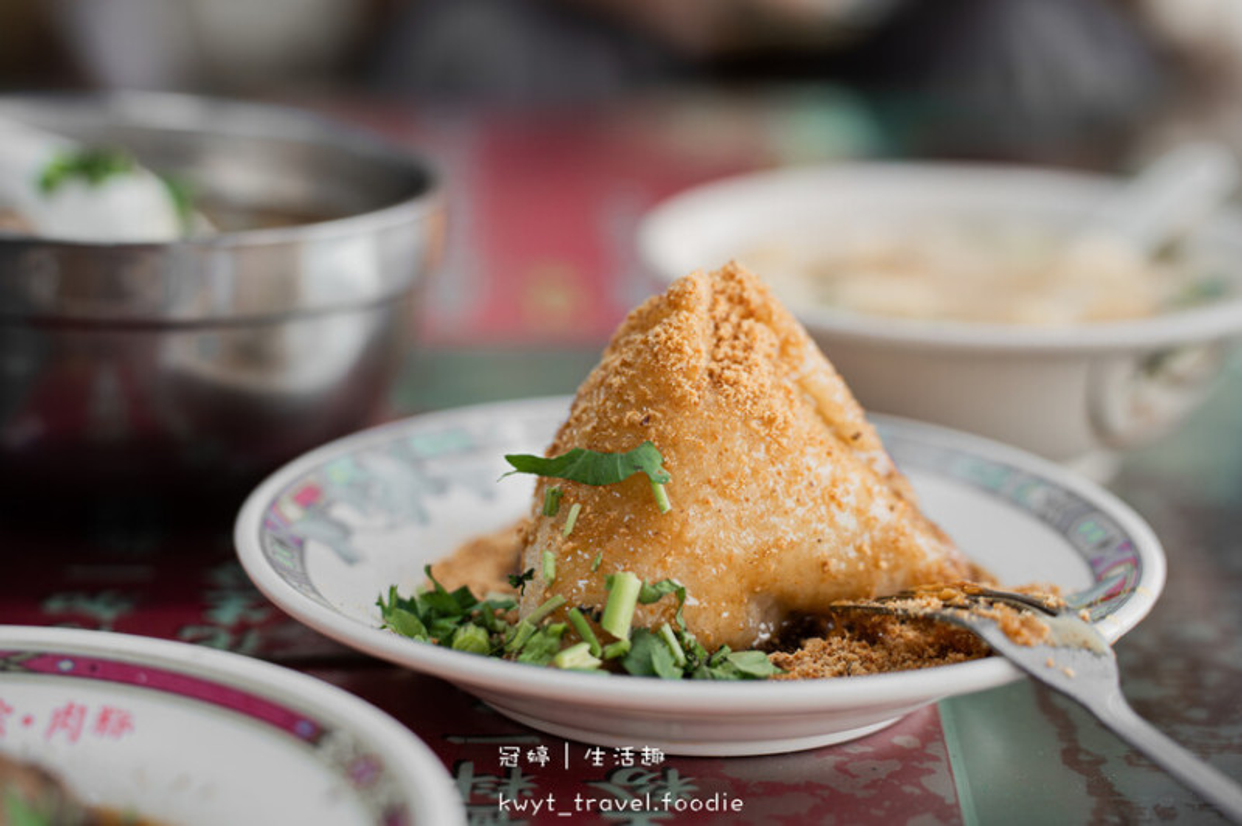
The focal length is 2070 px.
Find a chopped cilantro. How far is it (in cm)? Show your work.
Location: (550, 635)
Endpoints: (379, 604), (777, 669)
Apparent size = √((777 - 379)² + (669 - 604)²) = 403 px
True size ≈ 6.8 cm
Depth = focal length × true size / apparent size = 2070 × 6.8 / 403 = 34.9 cm
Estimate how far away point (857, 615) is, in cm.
36.7
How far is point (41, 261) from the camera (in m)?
0.403
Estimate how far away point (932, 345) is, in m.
0.461
